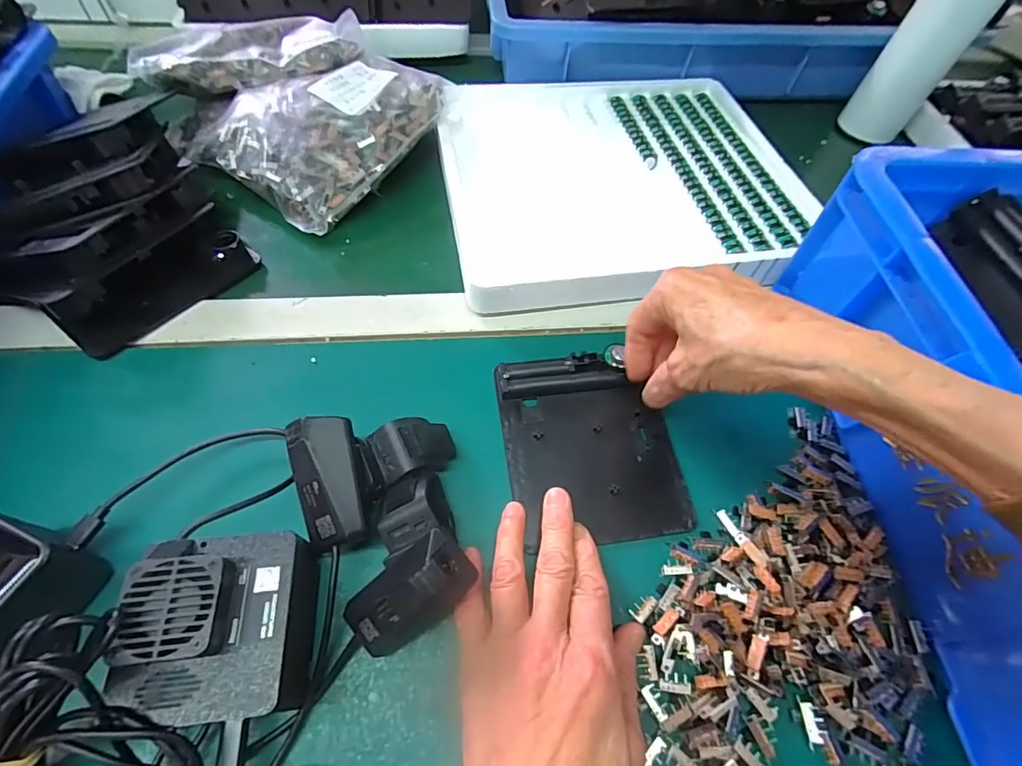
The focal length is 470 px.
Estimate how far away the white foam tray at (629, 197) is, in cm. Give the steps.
Edge pixels: (455, 244), (820, 204)
True size ≈ 33.6 cm
Size in pixels = √((820 - 455)² + (244 - 204)²) = 367 px
Distance from the camera = focal length · true size / size in pixels = 470 · 33.6 / 367 = 43.0 cm
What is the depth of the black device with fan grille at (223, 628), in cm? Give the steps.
Edge pixels: (109, 651), (312, 649)
True size ≈ 9.6 cm
Size in pixels = √((312 - 109)² + (651 - 649)²) = 203 px
Distance from the camera = focal length · true size / size in pixels = 470 · 9.6 / 203 = 22.2 cm
